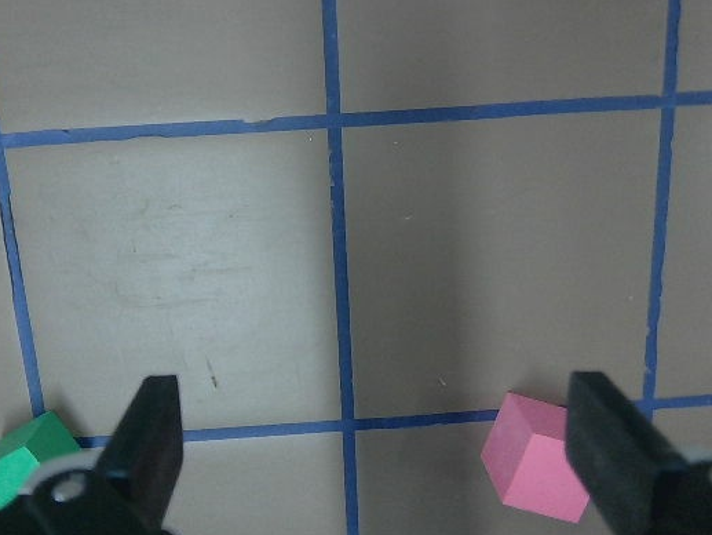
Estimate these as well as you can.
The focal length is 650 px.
<question>In the camera image, the green cube at pixel (42, 440) is absent from which side of the pink cube at pixel (533, 479): left or right?</question>
<answer>right</answer>
<question>If someone named the wrong side of the green cube at pixel (42, 440) for the pink cube at pixel (533, 479) from the camera's view, which side would the error say: right or left?</question>
<answer>left</answer>
